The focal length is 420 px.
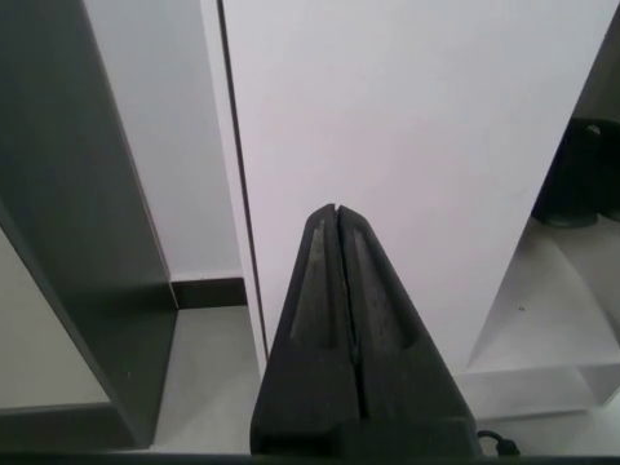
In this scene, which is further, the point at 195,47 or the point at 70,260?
the point at 195,47

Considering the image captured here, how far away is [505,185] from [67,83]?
426 millimetres

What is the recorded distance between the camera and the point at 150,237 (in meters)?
0.65

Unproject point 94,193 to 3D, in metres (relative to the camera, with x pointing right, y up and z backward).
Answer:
(-0.242, 0.044, -0.473)

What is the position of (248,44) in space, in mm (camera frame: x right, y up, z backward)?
(-36, 109, -248)

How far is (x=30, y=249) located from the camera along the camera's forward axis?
35.1 cm

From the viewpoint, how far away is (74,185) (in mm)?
432

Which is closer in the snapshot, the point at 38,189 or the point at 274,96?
the point at 274,96

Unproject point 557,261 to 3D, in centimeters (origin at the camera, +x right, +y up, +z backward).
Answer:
(38.4, -4.6, -66.9)

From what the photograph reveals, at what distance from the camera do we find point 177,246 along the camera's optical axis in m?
0.71

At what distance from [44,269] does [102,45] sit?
28.5 cm

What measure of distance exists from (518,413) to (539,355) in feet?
0.41

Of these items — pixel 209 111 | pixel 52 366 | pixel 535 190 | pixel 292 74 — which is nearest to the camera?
pixel 292 74

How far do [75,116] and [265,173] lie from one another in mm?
261

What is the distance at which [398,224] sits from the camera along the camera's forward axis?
356 millimetres

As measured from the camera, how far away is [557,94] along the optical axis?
0.29 m

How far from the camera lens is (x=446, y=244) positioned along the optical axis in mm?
379

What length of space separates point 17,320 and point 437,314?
1.357 ft

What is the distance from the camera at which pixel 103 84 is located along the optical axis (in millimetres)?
511

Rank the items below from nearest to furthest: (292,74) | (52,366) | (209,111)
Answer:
1. (292,74)
2. (52,366)
3. (209,111)

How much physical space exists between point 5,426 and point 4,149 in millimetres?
443

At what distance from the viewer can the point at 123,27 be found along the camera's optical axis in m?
0.49

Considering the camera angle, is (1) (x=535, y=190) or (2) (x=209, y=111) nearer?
(1) (x=535, y=190)
